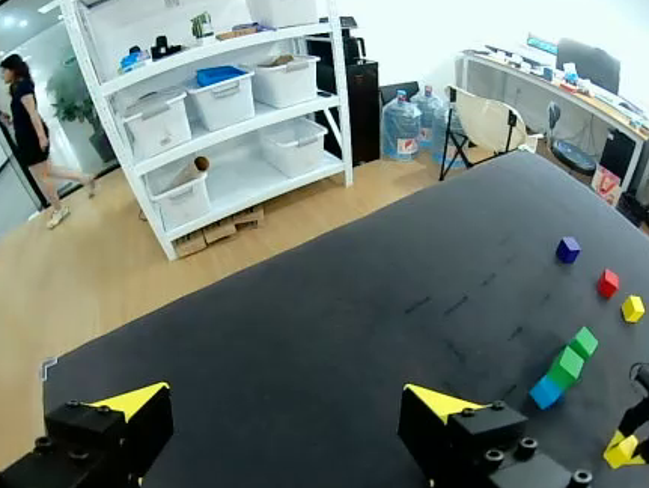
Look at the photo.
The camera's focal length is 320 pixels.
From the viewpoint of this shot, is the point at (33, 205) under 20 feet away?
Yep

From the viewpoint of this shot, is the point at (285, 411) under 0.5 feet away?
Nope

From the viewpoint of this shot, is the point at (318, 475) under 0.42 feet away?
Nope

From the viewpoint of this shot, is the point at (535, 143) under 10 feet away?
Yep

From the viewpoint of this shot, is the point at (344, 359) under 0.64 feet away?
Nope

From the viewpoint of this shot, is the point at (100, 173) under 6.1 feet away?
Nope

